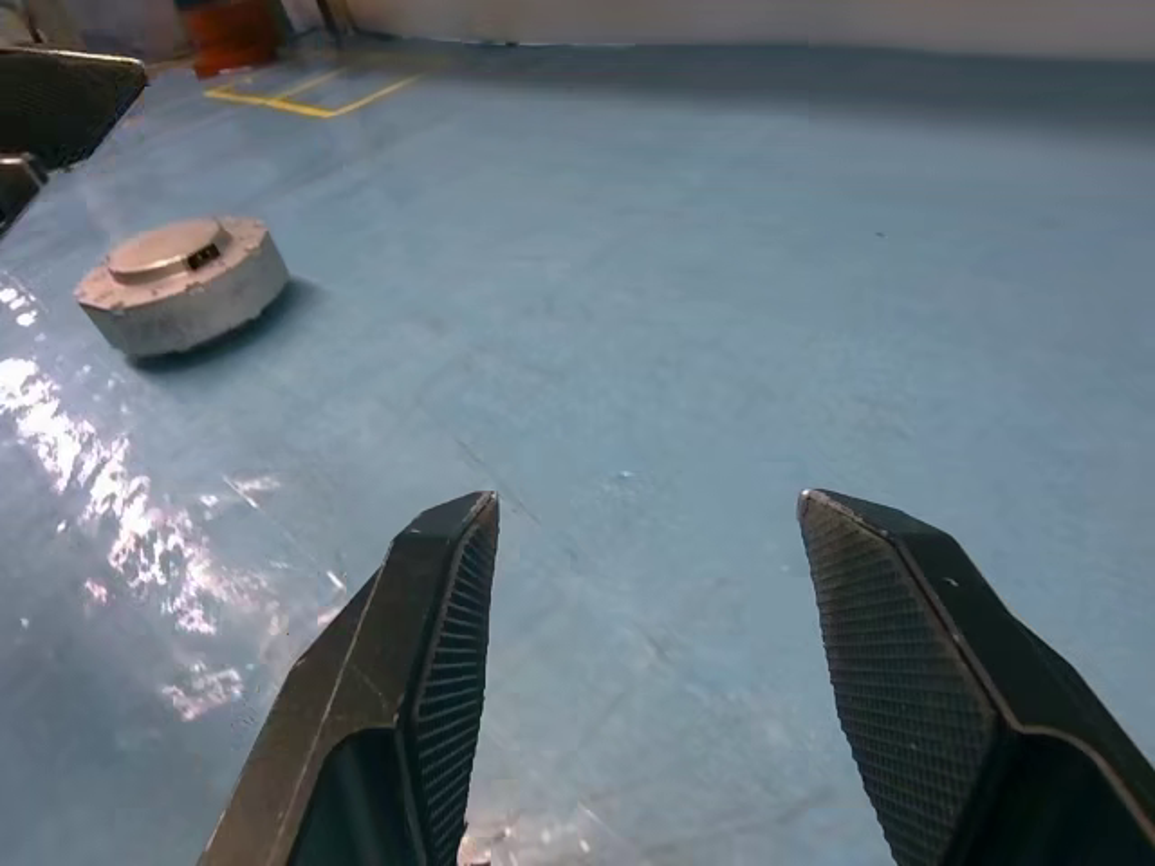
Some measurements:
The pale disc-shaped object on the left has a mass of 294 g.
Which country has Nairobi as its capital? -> Kenya
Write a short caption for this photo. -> An open gripper over a glossy blue floor with a pale disc-shaped part off to the left.
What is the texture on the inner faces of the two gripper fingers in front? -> They are covered in a fine pattern of raised ridges in a grid.
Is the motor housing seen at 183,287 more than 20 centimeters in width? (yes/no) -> No
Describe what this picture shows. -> Two dark gripper fingers reach over a shiny blue floor, with a pale, round, thick disc-shaped object to the left and yellow lines and an orange-red object in the background.
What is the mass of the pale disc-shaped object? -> 294 g
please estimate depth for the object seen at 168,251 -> Approx. 36.6 centimeters
